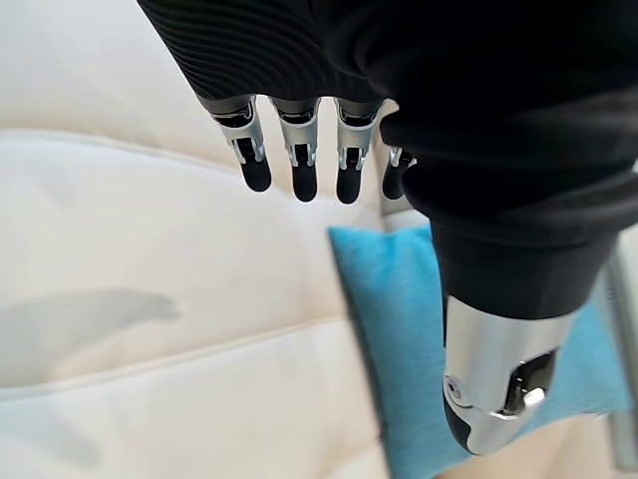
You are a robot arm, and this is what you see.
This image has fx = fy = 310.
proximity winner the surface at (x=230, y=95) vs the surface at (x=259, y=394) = surface at (x=230, y=95)
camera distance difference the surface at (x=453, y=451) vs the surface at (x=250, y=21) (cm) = 36.0
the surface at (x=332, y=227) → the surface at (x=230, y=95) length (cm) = 30.9
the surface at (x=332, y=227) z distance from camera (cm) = 39.7
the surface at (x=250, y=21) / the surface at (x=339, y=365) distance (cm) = 35.3
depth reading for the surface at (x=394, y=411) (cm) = 42.3
